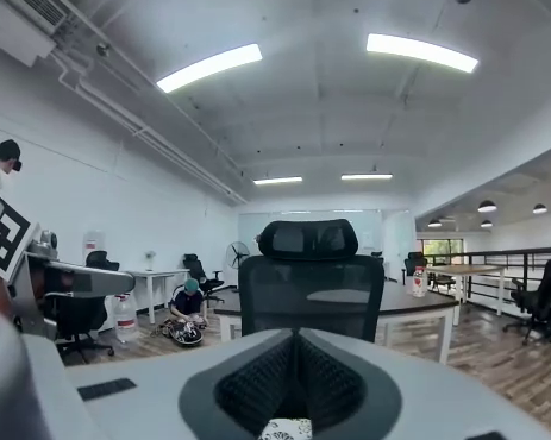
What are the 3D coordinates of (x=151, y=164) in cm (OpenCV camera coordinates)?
(-216.4, -99.9, 284.7)

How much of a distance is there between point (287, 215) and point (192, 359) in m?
4.62

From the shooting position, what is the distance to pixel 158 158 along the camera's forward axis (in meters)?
2.98

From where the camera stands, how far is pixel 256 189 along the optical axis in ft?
16.57

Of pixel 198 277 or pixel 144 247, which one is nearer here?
pixel 144 247

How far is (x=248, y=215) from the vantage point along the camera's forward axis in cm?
498.1

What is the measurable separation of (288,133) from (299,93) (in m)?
0.96

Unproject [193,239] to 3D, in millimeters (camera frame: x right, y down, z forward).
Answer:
(-1750, 391, 3683)

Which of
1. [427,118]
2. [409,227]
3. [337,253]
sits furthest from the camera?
[409,227]

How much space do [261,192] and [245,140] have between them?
5.380 feet

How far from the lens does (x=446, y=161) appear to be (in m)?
2.50

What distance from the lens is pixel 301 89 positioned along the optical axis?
2373 millimetres

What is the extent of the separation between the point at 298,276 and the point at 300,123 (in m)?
3.18

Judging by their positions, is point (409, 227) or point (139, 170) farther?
point (409, 227)

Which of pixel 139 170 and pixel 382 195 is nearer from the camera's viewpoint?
pixel 139 170

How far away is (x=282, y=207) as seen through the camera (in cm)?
476.0

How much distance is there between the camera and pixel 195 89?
7.742 ft

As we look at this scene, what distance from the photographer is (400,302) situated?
65.9 cm

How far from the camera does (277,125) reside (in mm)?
3168

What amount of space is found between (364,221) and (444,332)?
3.90 metres

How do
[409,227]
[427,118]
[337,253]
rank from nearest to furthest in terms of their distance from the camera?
[337,253] → [427,118] → [409,227]

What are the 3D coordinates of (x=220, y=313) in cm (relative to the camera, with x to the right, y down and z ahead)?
(-25.0, 40.7, 72.3)

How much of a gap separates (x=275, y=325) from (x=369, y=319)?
0.982 ft
